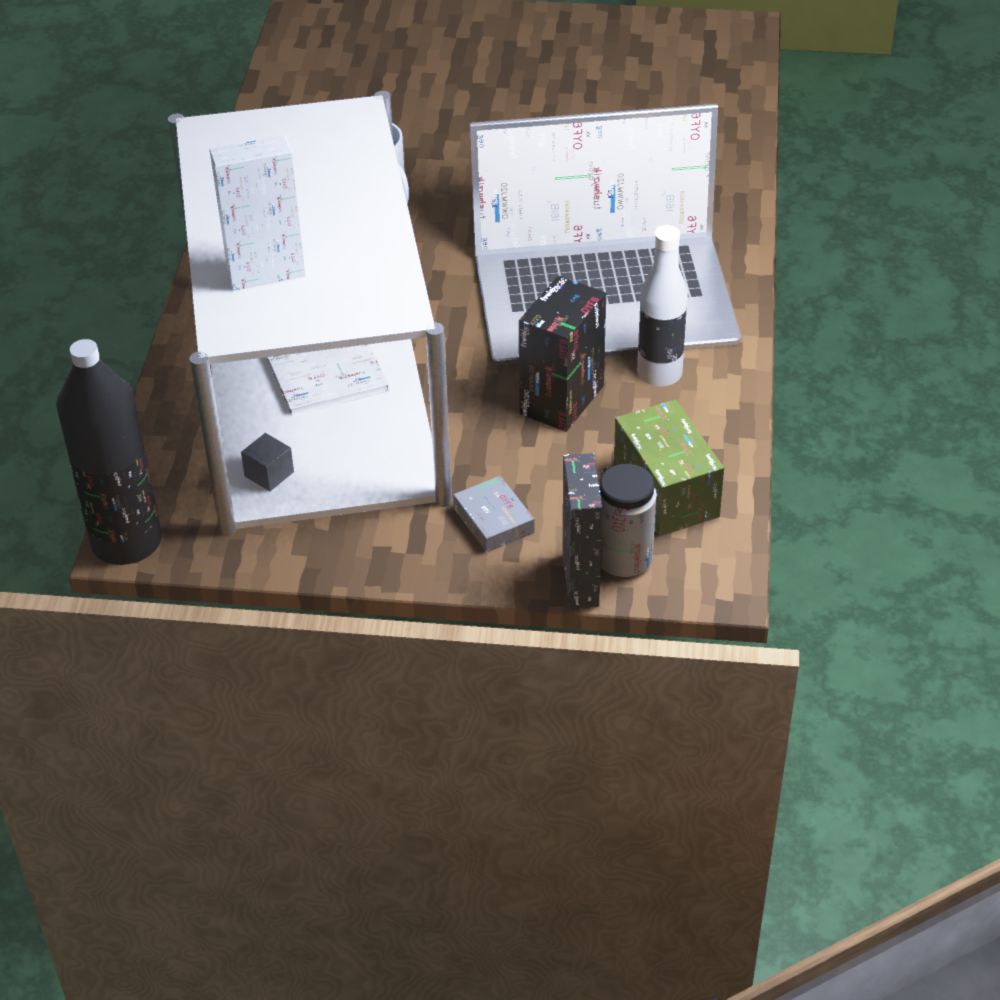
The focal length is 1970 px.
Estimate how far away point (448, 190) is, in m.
2.898
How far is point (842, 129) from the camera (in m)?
4.075
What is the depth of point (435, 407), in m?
2.326
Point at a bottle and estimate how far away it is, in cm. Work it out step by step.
Location: (662, 314)
Edges: (640, 304), (686, 307)
Apparent size = √((686 − 640)² + (307 − 304)²) = 46 px
Physical size ≈ 5.9 cm
Depth = focal length × physical size / apparent size = 1970 × 5.9 / 46 = 252.7 cm
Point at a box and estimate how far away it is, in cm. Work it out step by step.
Location: (581, 530)
Edges: (563, 531), (601, 531)
Apparent size = 601 − 563 = 38 px
Physical size ≈ 4.4 cm
Depth = focal length × physical size / apparent size = 1970 × 4.4 / 38 = 228.1 cm
